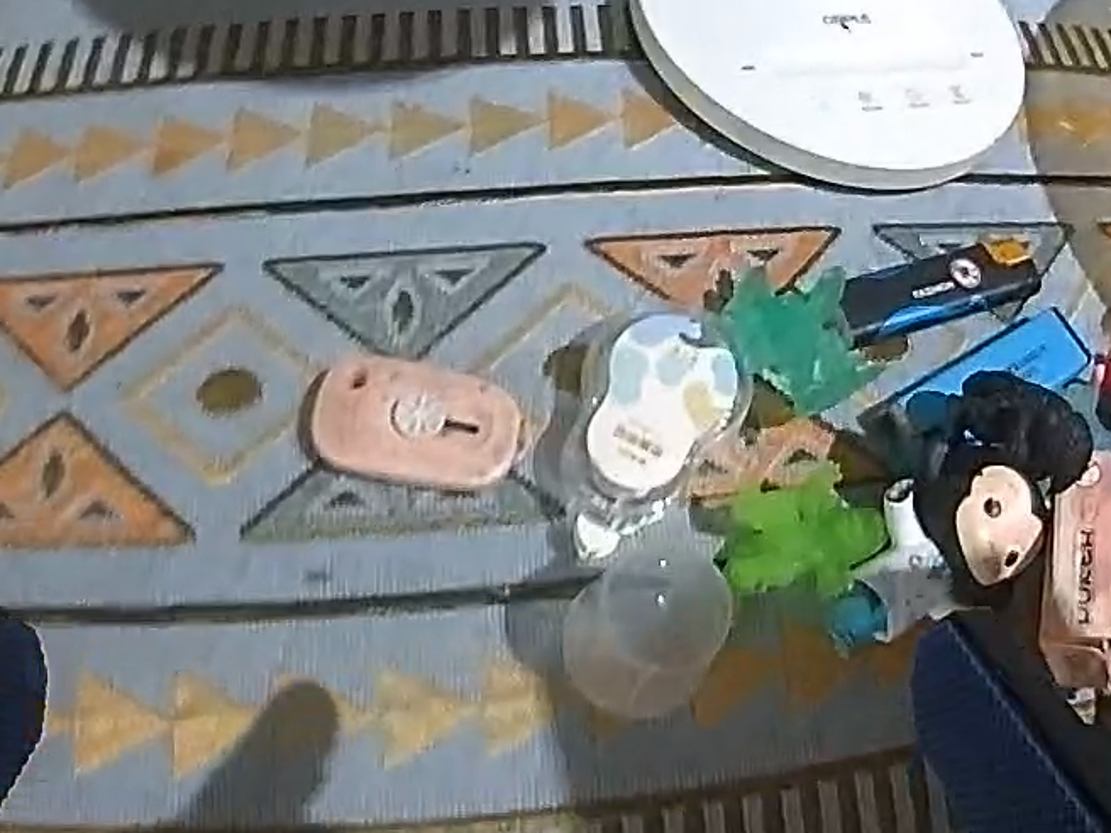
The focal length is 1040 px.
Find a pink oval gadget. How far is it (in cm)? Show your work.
Location: (431, 425)
Opposite edges: (310, 409), (525, 438)
Size in pixels = sqrt((525 - 310)^2 + (438 - 409)^2) = 217 px
Real size: about 6.0 cm
Depth = focal length * real size / size in pixels = 1040 * 6.0 / 217 = 28.8 cm
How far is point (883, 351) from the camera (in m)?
0.312
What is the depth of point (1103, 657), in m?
0.224
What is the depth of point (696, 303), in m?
0.319
